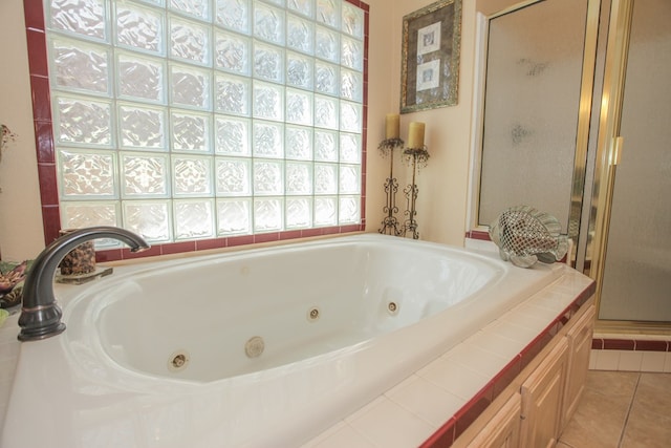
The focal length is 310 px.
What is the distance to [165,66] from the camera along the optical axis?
1193mm

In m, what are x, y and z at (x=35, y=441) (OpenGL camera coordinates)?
(-0.33, -0.24, -0.33)

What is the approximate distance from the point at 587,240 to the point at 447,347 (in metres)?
1.36

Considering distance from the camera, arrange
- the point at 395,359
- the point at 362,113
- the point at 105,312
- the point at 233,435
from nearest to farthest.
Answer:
the point at 233,435, the point at 395,359, the point at 105,312, the point at 362,113

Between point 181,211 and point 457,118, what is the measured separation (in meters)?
1.53

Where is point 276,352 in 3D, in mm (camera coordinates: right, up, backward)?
(-251, -543, -1303)

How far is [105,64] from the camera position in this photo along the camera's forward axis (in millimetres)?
1076

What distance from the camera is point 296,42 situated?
156 cm

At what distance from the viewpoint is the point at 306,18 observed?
158 cm

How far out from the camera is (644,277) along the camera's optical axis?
58.4 inches

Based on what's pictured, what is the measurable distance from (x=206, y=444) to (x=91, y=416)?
6.2 inches

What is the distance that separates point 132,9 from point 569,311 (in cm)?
175

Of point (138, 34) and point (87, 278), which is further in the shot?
point (138, 34)

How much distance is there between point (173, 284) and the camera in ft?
3.46

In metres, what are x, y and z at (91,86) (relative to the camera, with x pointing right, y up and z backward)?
(-0.84, 0.47, -1.05)

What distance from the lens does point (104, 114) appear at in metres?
1.09

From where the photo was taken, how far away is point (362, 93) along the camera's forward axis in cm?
189

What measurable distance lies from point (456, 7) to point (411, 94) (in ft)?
1.61

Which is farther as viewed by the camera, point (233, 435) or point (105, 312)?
point (105, 312)

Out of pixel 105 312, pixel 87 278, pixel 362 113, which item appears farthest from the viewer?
pixel 362 113

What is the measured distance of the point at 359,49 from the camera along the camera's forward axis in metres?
1.85

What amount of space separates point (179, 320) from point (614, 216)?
6.42 feet

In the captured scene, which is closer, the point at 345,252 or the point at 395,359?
the point at 395,359
